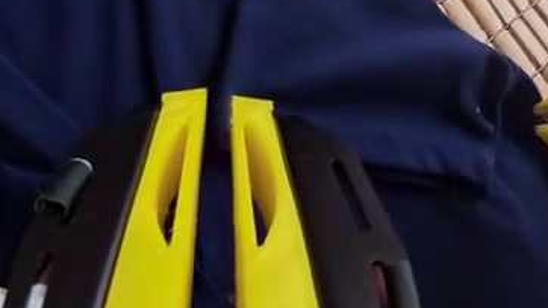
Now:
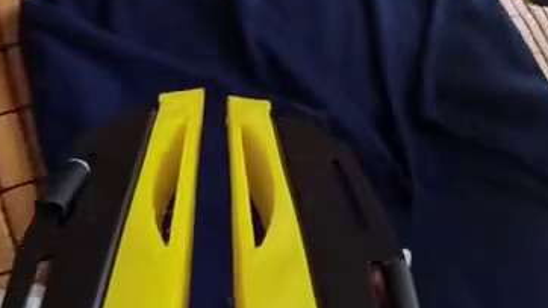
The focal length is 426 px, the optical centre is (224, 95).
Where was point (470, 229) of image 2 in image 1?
hidden
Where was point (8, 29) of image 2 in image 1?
out of view
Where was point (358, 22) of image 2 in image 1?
[124, 10]
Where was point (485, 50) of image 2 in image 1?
[348, 9]
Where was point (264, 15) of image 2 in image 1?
out of view
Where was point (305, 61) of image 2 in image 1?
[30, 91]
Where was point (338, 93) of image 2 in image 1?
[80, 128]
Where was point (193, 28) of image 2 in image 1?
out of view
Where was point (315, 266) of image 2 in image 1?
on the gripper
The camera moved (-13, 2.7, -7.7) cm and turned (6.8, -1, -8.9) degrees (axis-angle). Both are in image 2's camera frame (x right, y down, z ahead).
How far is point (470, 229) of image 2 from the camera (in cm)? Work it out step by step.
In image 1: hidden, so can't triangulate
Estimated depth ≈ 24.0 cm
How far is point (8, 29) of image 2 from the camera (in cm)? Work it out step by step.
In image 1: out of view, so can't triangulate
Estimated depth ≈ 22.3 cm
